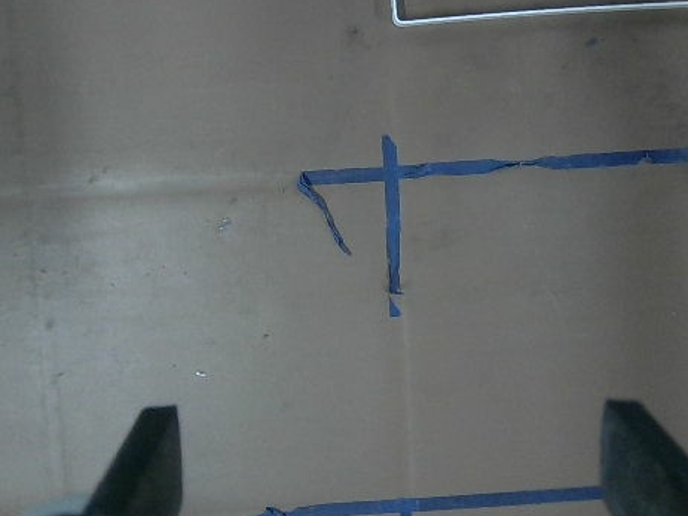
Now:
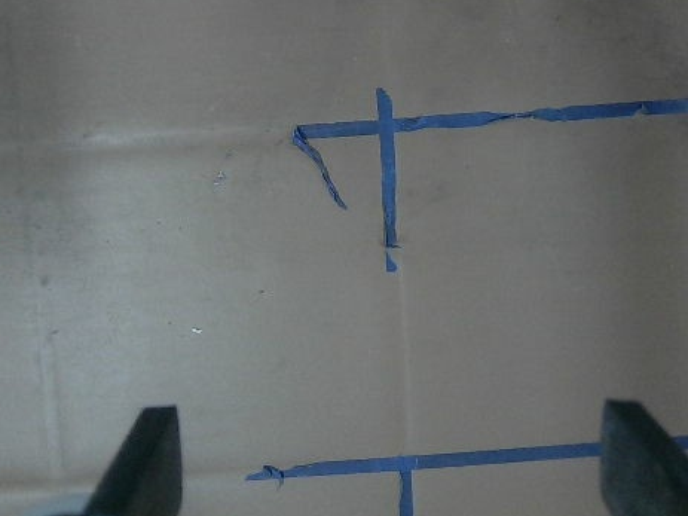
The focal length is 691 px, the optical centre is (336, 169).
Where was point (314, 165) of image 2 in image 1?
[319, 211]
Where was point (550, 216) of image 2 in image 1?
[553, 263]
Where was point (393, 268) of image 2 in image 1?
[396, 313]
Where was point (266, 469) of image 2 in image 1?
[269, 510]
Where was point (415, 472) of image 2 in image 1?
[416, 514]
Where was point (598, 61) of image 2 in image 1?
[603, 110]
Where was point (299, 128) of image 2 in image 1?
[304, 174]
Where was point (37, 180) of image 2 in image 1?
[43, 224]
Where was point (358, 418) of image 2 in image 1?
[361, 461]
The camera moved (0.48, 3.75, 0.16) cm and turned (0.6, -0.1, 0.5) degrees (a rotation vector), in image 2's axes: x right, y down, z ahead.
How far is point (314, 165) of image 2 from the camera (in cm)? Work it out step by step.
In image 1: (319, 211)
Lens distortion: small
With the camera's turn undone = (319, 211) rotated by (-0.6, 0.1, -0.5) degrees = (321, 218)
Disparity in y = 218 - 165 = 53 px
Pixels from centre = 218 - 169 = 49 px
Depth = (focal length × move down - pixels from centre × move ahead) / disparity = (691 × 3.75 - 49 × 0.16) / 53 = (2591.25 - 7.84) / 53 = 2583.41 / 53 = 48.7 cm
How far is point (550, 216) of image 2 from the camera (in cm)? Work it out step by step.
In image 1: (553, 263)
Lens distortion: small
With the camera's turn undone = (553, 263) rotated by (-0.6, 0.1, -0.5) degrees = (555, 269)
Disparity in y = 269 - 216 = 53 px
Pixels from centre = 269 - 169 = 100 px
Depth = (focal length × move down - pixels from centre × move ahead) / disparity = (691 × 3.75 - 100 × 0.16) / 53 = (2591.25 - 16) / 53 = 2575.25 / 53 = 48.6 cm
